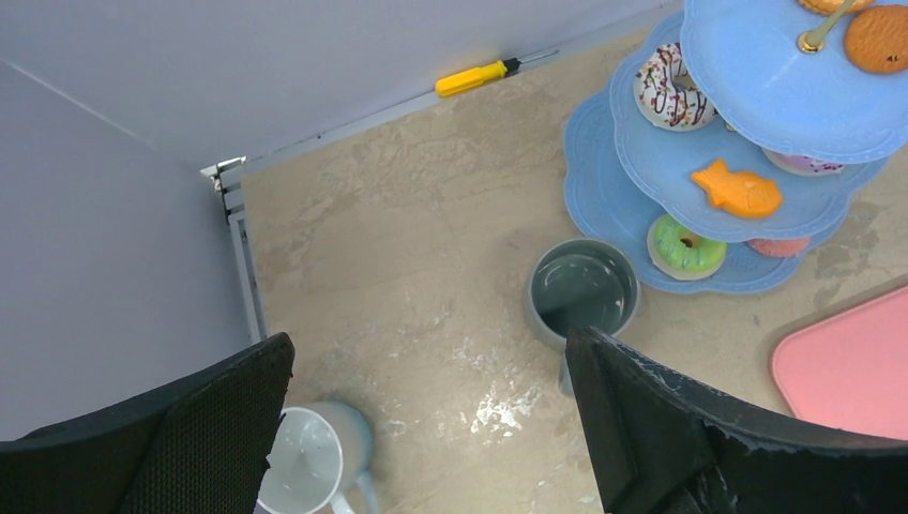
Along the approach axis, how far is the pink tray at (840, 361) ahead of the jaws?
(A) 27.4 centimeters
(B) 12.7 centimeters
B
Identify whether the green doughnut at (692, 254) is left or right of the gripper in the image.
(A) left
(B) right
B
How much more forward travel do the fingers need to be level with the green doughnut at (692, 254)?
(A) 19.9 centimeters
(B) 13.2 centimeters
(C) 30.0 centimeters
A
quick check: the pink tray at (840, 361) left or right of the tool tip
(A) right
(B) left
A
